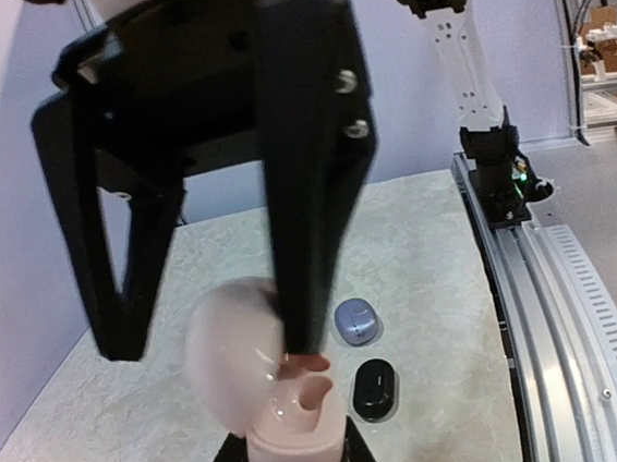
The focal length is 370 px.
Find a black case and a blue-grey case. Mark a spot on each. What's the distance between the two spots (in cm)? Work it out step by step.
Black case: at (375, 389), depth ≈ 32.0 cm
Blue-grey case: at (357, 319), depth ≈ 40.8 cm
Gap across the image ≈ 4.9 cm
Depth gap = 40.8 - 32.0 = 8.8 cm
Straight-line distance = √(gap across the image² + depth gap²) = √(4.9² + 8.8²) = 10.1 cm
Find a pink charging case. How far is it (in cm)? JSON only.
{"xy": [273, 422], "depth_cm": 6.6}
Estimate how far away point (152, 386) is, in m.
0.46
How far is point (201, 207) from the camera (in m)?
0.98
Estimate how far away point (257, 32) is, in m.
0.07
